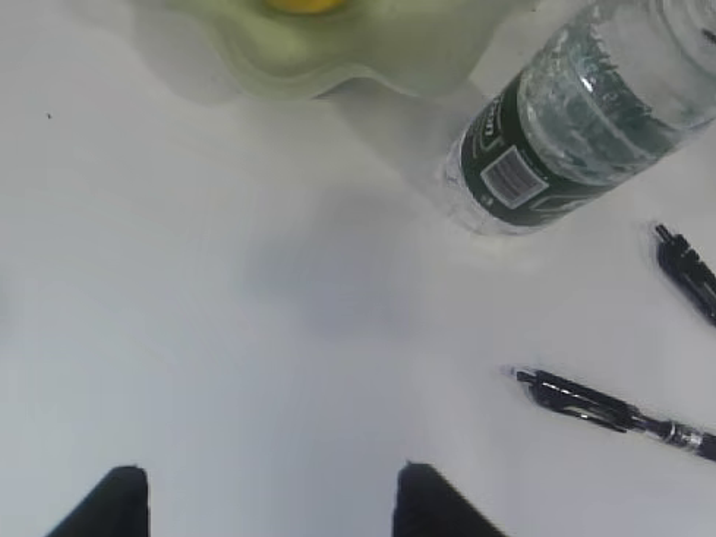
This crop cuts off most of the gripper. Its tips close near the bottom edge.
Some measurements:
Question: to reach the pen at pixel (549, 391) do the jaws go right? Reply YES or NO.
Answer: YES.

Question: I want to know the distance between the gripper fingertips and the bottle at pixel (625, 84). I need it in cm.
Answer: Approximately 19.0 cm.

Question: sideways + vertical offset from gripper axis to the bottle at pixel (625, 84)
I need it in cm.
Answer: Go 11.2 cm right and 6.2 cm up.

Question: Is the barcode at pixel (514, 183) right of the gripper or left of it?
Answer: Hmm, right.

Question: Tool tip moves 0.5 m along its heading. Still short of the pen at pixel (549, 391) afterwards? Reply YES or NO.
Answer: NO.

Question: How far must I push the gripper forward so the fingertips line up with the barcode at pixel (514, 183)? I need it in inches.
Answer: Approximately 7.7 in.

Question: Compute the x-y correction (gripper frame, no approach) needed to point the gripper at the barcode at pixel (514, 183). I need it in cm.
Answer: Move 10.0 cm right and 2.2 cm up.

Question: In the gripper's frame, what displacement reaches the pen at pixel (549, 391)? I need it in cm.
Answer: Go 13.2 cm right, 7.6 cm down and 20.4 cm forward.

